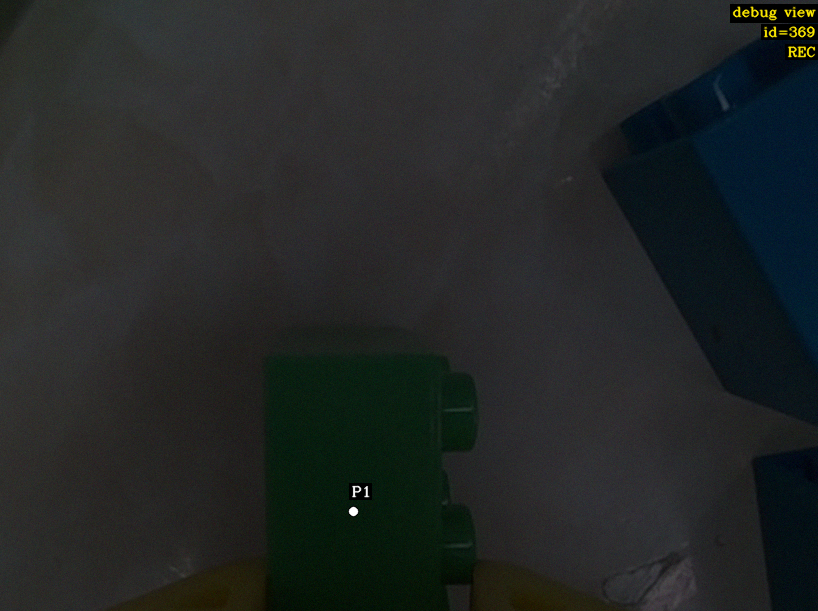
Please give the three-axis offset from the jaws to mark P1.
Left 0.1in / up 0.6in / back 0.1in
